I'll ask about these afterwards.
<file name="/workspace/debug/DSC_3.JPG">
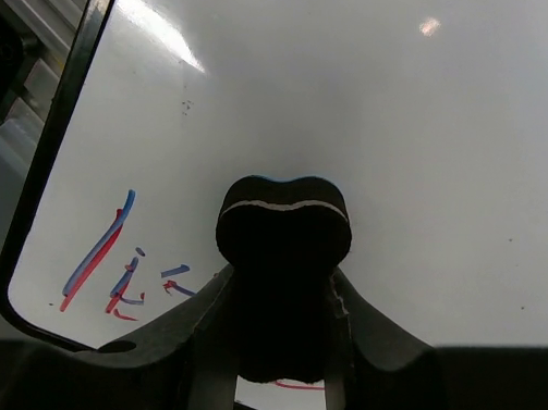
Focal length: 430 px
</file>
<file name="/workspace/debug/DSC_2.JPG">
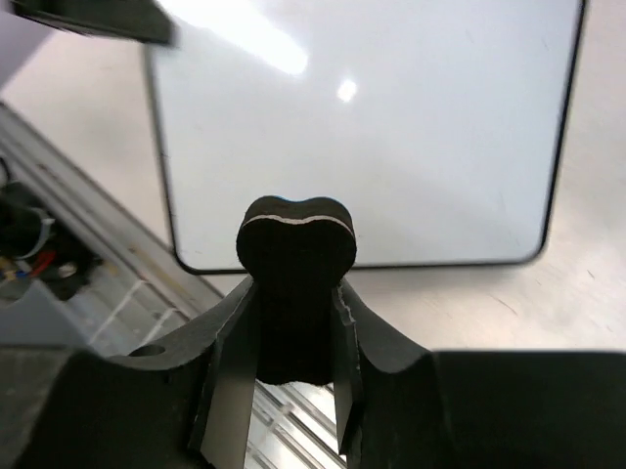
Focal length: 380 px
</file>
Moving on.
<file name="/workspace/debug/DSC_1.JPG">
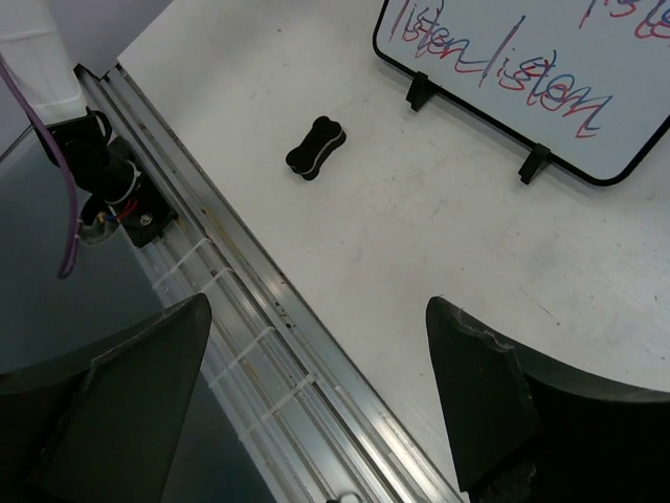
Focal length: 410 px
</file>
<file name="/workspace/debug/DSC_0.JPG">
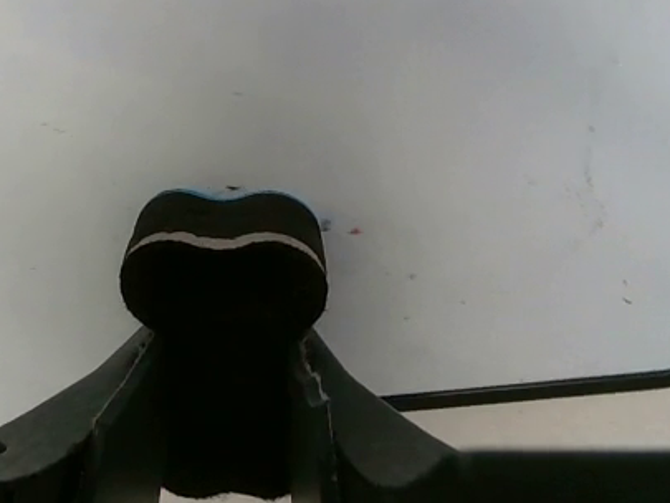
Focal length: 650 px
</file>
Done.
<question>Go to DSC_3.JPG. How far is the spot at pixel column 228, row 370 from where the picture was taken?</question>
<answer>0.10 m</answer>
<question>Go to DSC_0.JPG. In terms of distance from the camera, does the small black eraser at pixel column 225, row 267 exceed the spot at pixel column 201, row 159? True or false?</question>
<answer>false</answer>
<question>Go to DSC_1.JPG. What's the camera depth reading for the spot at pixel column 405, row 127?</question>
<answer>0.45 m</answer>
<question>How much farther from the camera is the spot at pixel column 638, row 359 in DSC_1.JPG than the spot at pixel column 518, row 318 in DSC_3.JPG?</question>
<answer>0.11 m</answer>
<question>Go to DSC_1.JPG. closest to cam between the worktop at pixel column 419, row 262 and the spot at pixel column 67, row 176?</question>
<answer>the worktop at pixel column 419, row 262</answer>
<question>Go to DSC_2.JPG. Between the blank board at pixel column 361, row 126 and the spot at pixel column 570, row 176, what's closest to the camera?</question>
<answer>the blank board at pixel column 361, row 126</answer>
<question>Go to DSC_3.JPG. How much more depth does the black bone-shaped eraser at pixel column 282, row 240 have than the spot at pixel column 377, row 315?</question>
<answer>0.03 m</answer>
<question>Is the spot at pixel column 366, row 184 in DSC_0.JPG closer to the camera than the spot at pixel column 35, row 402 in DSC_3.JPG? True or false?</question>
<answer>false</answer>
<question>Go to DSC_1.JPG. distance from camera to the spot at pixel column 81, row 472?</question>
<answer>0.08 m</answer>
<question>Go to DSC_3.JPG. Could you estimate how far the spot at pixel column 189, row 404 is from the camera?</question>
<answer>0.07 m</answer>
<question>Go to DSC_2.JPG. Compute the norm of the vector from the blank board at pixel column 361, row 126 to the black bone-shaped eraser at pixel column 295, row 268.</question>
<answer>0.16 m</answer>
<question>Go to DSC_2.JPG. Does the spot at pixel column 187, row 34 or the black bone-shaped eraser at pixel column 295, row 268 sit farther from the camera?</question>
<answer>the spot at pixel column 187, row 34</answer>
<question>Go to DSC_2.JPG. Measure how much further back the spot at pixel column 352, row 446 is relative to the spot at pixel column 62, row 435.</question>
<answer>0.04 m</answer>
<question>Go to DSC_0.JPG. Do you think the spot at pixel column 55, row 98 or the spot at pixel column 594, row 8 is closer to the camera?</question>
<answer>the spot at pixel column 594, row 8</answer>
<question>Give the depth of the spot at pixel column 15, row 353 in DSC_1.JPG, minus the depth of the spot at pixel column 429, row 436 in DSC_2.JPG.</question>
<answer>0.54 m</answer>
